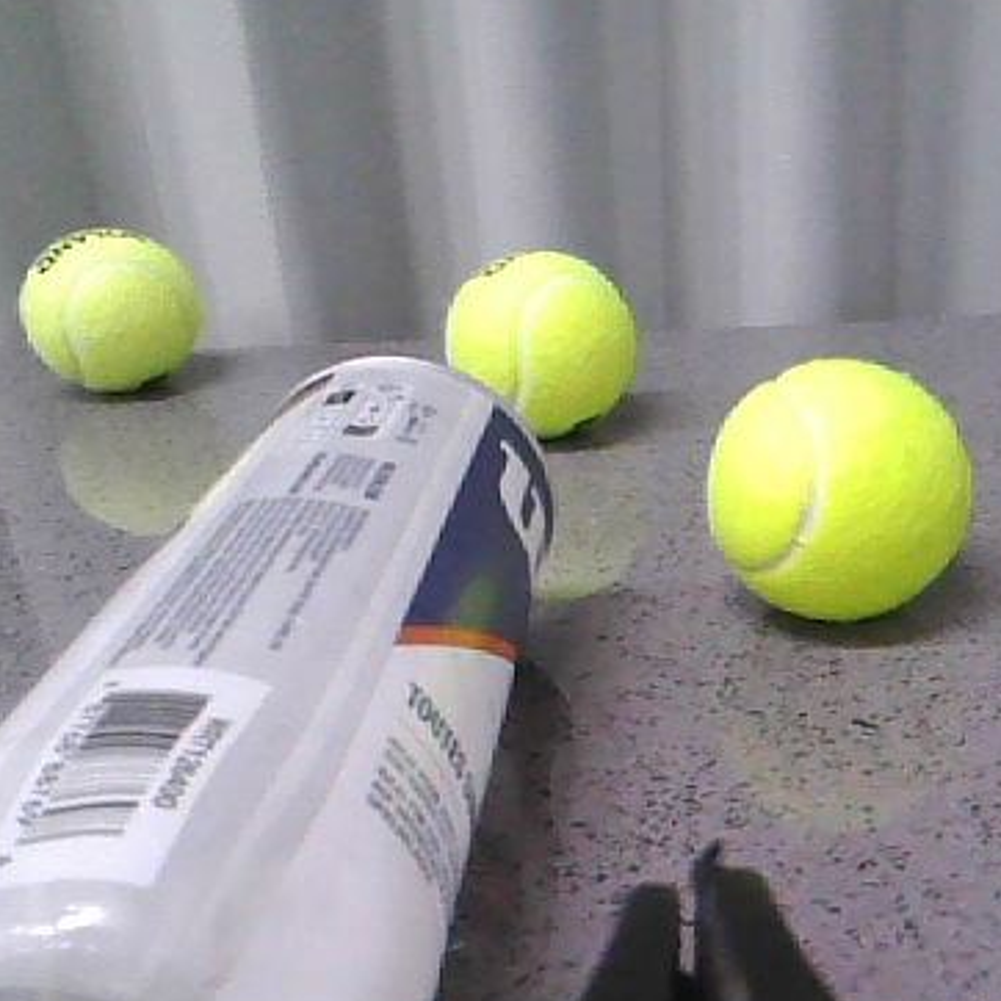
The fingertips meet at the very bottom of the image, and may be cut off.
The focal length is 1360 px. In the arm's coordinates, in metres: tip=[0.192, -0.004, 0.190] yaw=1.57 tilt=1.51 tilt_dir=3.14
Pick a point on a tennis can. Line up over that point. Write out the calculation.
Tennis can: pixel (239, 806)
Where the gripper would land: below the picture
Gap right in the picture ≈ -0.057 m
Gap up in the picture ≈ 0.052 m
Picture right, in the arm's axes = (cos(yaw), sin(yaw)) = (cos(1.57), sin(1.57)) = (0.001, 1.000)
Picture up, in the arm's axes = (-sin(yaw), cos(yaw)) = (-1.000, 0.001)
Move = gap right × picture right + gap up × picture up = -0.057 × (0.001, 1.000) + 0.052 × (-1.000, 0.001) = (-0.052, -0.057) m
Target = tip + move = (0.192, -0.004) + (-0.052, -0.057) = (0.140, -0.061) m
Length of the move = √((-0.052)² + (-0.057)²) = 0.077 m
Lined up already (within 0.02 m)? 0.077 ≥ 0.02, so no
